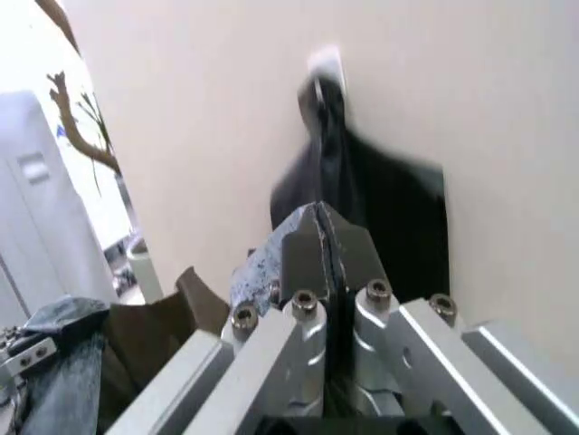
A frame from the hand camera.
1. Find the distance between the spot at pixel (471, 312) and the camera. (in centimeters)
approximately 43.3 centimeters
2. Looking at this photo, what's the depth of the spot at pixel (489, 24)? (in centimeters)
approximately 33.0 centimeters
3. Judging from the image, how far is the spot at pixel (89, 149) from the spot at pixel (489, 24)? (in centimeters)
approximately 127.9 centimeters
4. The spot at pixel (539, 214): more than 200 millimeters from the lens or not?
yes
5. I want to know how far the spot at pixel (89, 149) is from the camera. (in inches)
approximately 44.5 inches
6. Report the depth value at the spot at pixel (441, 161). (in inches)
approximately 15.5 inches
